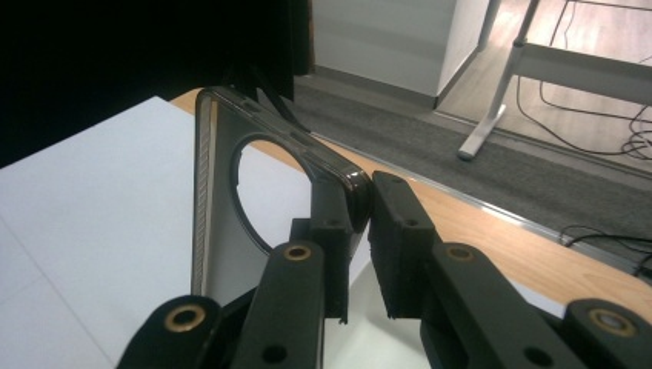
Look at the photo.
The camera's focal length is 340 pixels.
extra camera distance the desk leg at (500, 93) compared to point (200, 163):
139.3 cm
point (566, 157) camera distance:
145.9 cm
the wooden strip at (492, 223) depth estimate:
43.0 cm
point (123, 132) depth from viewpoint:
56.0 cm
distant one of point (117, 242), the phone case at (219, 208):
Point (117, 242)
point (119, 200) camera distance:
45.1 cm
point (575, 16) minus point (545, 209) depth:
131.1 cm
